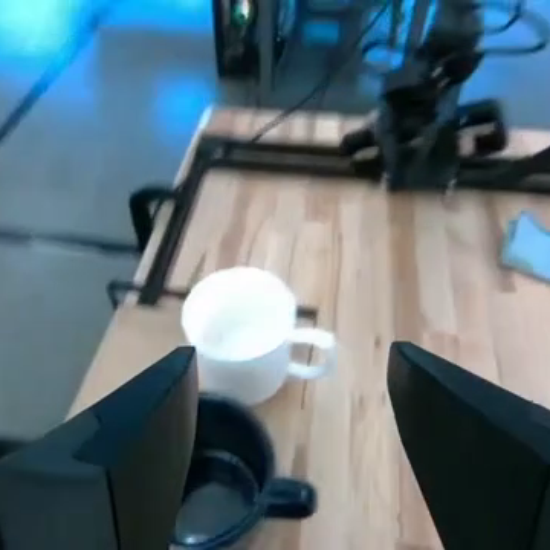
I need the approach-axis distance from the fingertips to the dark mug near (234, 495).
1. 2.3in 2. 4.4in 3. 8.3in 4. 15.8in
3. 8.3in
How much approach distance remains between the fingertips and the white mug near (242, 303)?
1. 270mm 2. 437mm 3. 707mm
1. 270mm
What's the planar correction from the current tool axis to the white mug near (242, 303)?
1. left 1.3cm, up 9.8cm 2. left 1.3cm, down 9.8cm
2. left 1.3cm, down 9.8cm
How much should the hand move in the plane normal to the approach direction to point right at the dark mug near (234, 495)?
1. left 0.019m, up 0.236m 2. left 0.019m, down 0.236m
2. left 0.019m, down 0.236m
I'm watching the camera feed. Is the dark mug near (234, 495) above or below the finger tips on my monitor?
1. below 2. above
1. below
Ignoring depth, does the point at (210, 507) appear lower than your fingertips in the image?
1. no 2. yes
2. yes
